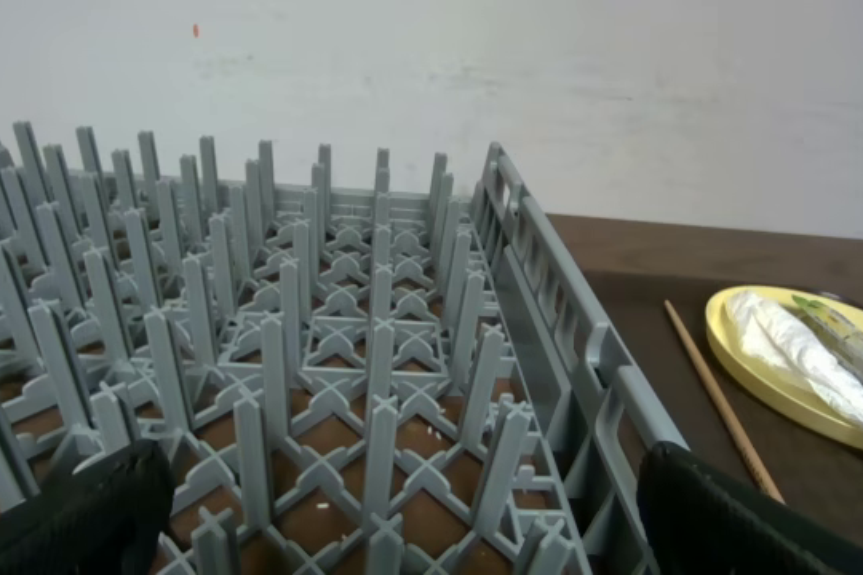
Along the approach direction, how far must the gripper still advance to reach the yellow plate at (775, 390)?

~8.3 in.

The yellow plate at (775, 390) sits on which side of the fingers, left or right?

Right.

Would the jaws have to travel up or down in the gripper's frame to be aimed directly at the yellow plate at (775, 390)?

Down.

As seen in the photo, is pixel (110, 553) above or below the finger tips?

Below.

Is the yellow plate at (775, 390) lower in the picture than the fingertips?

No.

